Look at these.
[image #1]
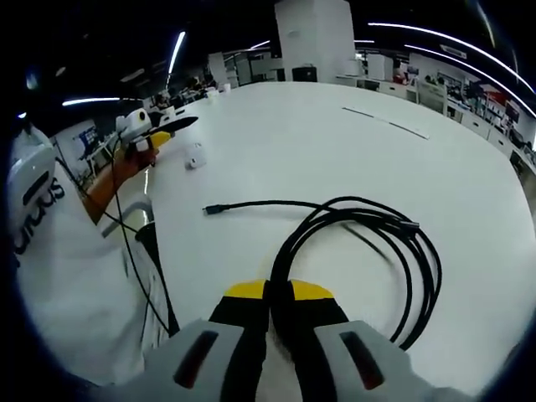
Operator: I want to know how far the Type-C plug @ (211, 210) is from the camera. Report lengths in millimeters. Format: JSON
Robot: {"estimate_mm": 215}
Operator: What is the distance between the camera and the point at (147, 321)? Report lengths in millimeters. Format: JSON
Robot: {"estimate_mm": 190}
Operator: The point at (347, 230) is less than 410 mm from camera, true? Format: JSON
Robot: {"estimate": true}
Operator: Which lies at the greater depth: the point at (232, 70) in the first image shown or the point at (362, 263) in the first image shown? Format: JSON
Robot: {"estimate": "point at (232, 70) in the first image shown"}
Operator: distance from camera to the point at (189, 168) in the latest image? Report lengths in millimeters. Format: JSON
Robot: {"estimate_mm": 322}
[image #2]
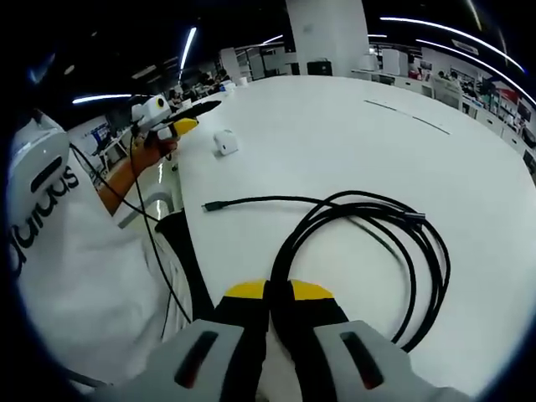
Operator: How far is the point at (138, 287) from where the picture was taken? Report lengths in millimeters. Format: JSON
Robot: {"estimate_mm": 190}
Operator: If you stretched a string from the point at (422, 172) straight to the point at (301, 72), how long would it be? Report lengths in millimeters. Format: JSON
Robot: {"estimate_mm": 3751}
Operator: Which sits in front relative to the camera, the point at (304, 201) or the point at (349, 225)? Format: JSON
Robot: {"estimate": "point at (349, 225)"}
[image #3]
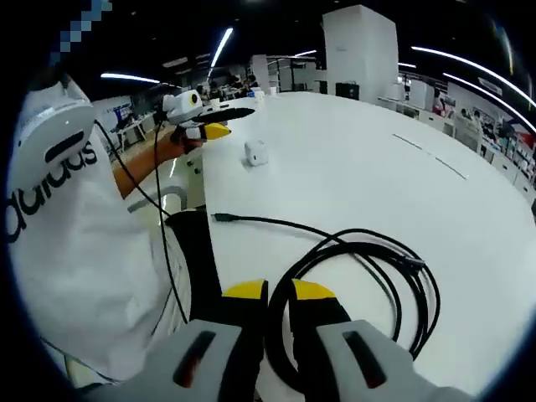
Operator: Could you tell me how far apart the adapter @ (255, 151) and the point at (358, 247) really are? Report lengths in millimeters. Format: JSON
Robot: {"estimate_mm": 232}
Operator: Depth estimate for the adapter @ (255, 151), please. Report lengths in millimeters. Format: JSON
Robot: {"estimate_mm": 307}
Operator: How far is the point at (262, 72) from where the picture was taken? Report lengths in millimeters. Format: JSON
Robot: {"estimate_mm": 5406}
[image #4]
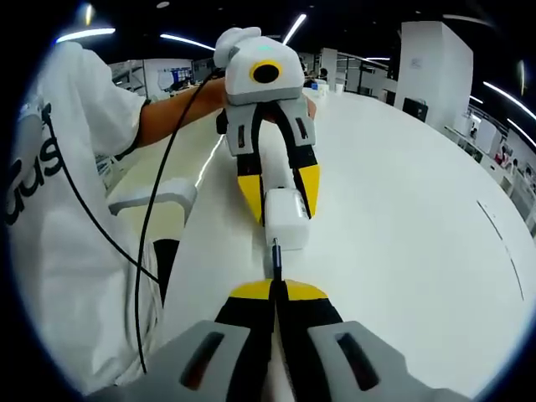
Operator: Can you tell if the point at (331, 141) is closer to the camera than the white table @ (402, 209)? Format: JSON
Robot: {"estimate": false}
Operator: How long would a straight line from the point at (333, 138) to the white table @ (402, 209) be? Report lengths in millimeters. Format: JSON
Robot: {"estimate_mm": 240}
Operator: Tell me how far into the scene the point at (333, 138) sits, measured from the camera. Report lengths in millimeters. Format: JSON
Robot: {"estimate_mm": 373}
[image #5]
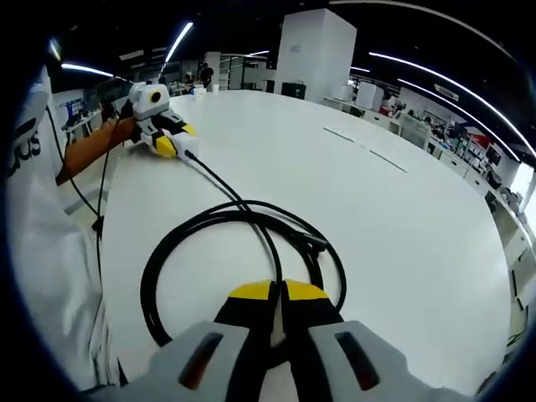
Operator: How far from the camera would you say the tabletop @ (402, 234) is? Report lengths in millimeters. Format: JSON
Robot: {"estimate_mm": 191}
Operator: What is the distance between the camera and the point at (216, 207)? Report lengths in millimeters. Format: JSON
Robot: {"estimate_mm": 182}
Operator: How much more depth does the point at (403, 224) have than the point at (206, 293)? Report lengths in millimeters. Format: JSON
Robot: {"estimate_mm": 90}
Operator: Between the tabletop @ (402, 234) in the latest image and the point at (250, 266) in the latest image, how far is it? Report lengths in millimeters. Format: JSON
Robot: {"estimate_mm": 195}
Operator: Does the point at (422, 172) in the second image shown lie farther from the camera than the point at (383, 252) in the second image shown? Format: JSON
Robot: {"estimate": true}
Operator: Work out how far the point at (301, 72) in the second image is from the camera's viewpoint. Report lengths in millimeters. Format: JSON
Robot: {"estimate_mm": 2840}
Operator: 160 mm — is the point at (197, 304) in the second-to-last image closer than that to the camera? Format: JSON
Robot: {"estimate": true}
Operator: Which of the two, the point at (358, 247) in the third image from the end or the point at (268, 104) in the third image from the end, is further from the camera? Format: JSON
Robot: {"estimate": "point at (268, 104) in the third image from the end"}
